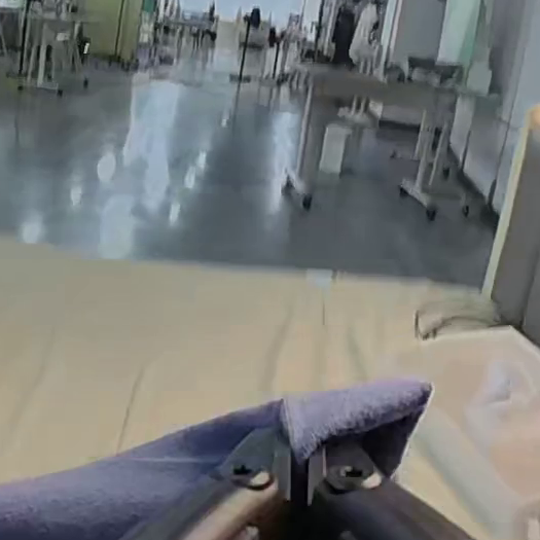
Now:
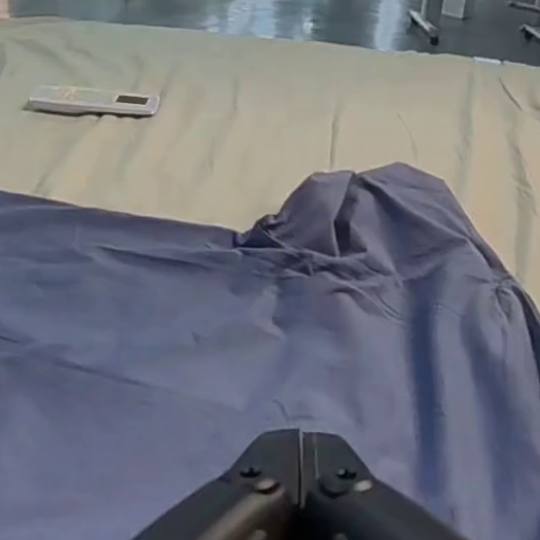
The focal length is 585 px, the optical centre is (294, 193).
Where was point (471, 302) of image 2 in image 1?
out of view
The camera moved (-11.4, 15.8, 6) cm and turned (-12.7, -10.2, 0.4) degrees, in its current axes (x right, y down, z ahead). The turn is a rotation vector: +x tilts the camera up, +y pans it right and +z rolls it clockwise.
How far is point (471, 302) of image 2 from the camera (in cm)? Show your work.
Same point in image 1: out of view, so can't triangulate
Estimated depth ≈ 39.1 cm
